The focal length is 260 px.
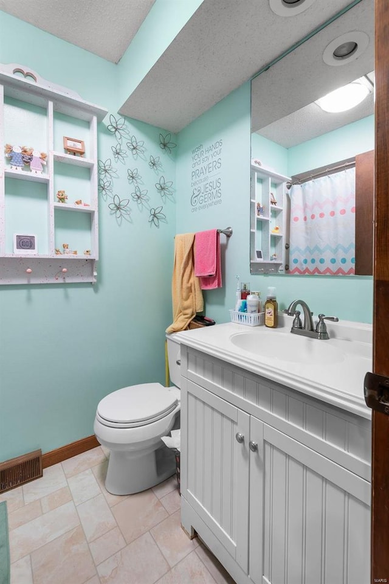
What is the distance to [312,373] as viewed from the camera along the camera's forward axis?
2.27 feet

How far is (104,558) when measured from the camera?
1071 mm

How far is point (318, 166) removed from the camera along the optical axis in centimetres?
113

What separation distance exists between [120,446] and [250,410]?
2.53 ft

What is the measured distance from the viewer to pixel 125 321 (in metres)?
1.83

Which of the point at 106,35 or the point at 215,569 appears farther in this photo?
the point at 106,35

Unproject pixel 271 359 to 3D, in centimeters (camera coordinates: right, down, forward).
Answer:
(24, 21, 81)

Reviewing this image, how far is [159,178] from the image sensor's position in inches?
75.6

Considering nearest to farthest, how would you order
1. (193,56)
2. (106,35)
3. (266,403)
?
(266,403) < (193,56) < (106,35)

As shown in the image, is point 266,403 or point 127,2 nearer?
point 266,403

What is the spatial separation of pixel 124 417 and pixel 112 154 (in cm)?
159

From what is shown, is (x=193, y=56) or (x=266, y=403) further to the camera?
(x=193, y=56)

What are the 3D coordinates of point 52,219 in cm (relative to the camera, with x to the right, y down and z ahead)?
(-79, -40, 144)

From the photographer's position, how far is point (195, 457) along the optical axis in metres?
1.08

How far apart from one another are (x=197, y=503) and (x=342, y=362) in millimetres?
831

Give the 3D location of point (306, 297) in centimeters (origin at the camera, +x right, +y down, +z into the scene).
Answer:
(52, 3, 120)

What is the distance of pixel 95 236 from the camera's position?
5.26 feet

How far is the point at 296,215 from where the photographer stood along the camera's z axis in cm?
122

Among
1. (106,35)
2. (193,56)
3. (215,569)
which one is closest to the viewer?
(215,569)

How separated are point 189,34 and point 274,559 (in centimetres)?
195

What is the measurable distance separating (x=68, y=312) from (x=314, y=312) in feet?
4.57

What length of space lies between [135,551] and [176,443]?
427mm

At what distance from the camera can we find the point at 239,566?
895 mm
